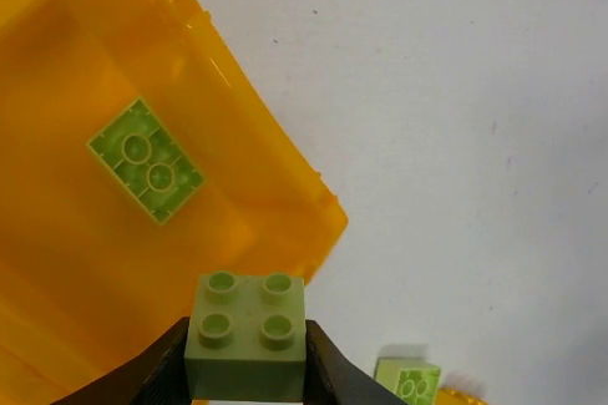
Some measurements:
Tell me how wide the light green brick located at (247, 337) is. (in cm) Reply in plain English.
The physical width of the light green brick located at (247, 337) comes out to 3.1 cm.
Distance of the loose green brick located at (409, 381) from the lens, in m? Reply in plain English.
From where the picture was taken, the loose green brick located at (409, 381) is about 0.350 m away.
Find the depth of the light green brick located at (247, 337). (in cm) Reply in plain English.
From where the picture was taken, the light green brick located at (247, 337) is about 13.0 cm away.
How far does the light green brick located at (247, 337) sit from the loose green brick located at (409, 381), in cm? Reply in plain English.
As the crow flies, the loose green brick located at (409, 381) to the light green brick located at (247, 337) is 25.2 cm.
